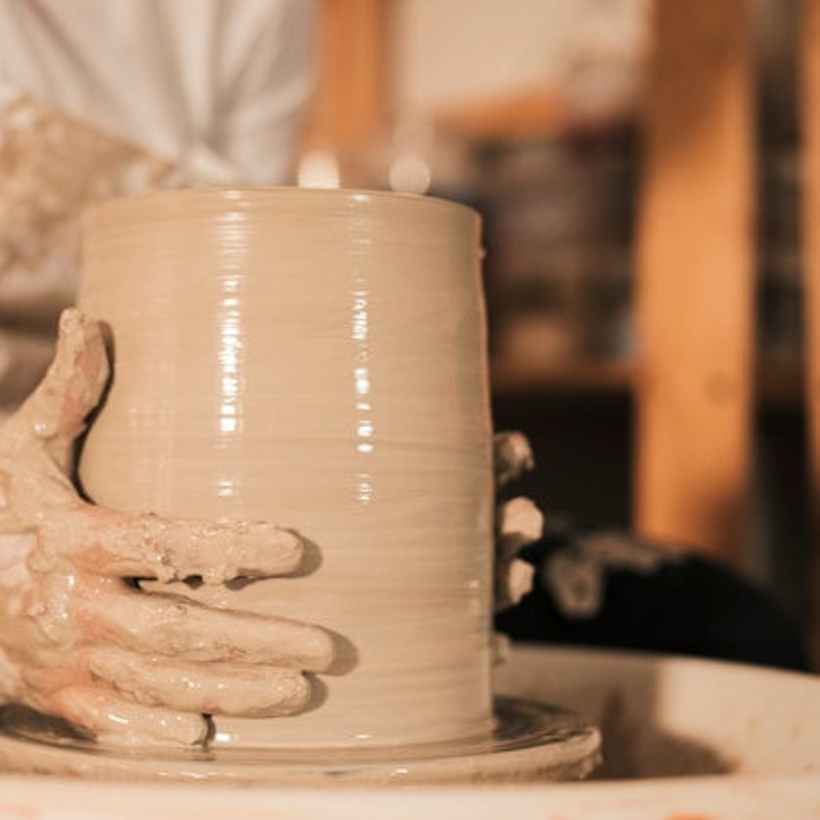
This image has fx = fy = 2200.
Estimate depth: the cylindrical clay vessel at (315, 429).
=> about 82.8 cm
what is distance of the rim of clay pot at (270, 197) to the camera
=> about 83.8 cm
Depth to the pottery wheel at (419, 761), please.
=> about 80.4 cm
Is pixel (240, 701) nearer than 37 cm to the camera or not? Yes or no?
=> no
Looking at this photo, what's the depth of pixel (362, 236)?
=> about 84.2 cm
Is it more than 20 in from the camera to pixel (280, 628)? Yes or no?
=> yes
